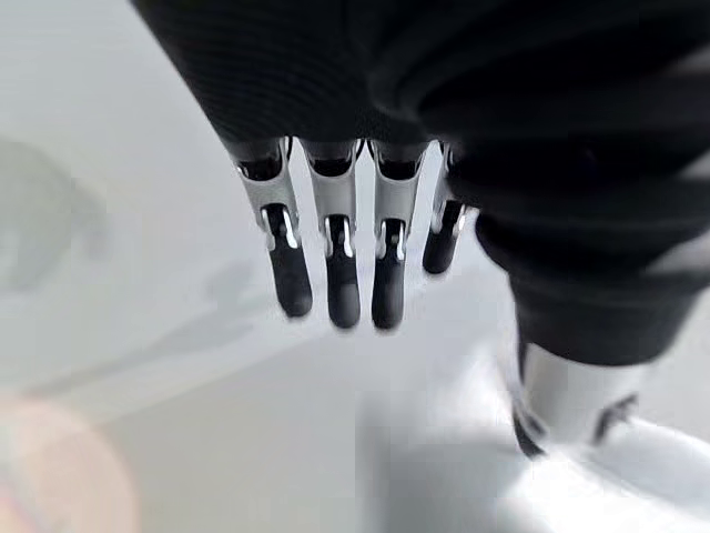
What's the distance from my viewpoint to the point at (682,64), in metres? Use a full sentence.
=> Relative to the camera, the point at (682,64) sits at a depth of 0.043 m.
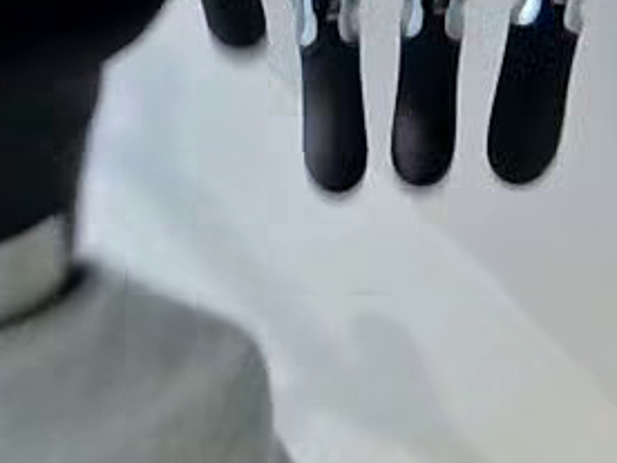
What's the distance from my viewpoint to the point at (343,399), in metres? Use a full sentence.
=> Relative to the camera, the point at (343,399) sits at a depth of 0.532 m.
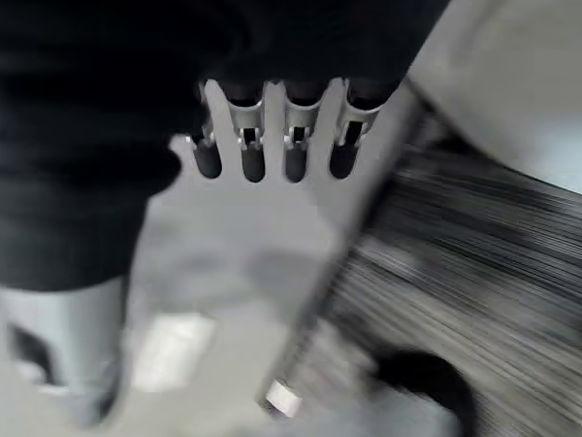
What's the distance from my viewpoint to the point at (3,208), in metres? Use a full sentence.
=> Relative to the camera, the point at (3,208) sits at a depth of 0.069 m.
